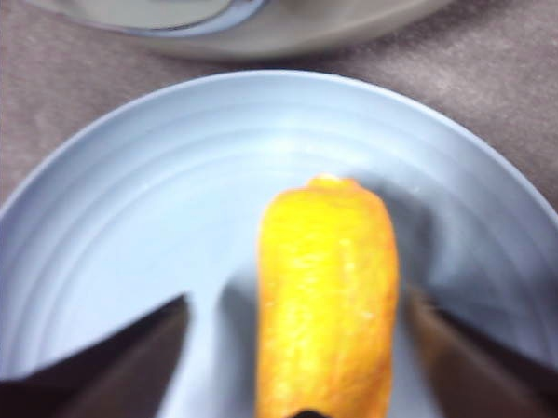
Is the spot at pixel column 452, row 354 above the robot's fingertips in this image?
No.
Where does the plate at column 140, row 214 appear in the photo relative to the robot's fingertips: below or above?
Above.
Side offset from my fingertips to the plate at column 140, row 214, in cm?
Left by 6cm.
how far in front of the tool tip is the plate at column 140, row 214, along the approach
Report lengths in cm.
3cm.
